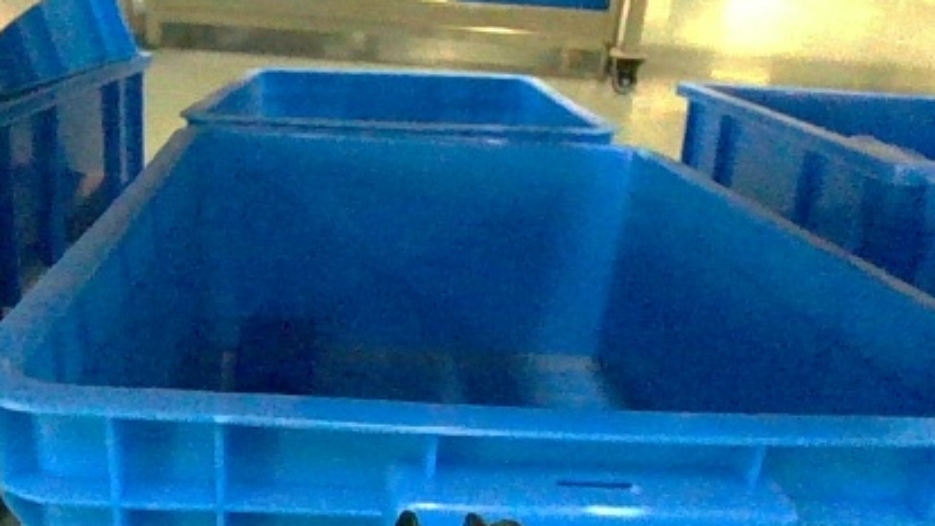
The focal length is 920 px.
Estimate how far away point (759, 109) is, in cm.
82.9
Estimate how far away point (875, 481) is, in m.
0.239
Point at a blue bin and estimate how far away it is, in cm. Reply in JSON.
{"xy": [784, 475], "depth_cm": 23.6}
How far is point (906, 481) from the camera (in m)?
0.239
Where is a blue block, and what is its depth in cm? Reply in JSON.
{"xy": [373, 102], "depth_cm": 104.1}
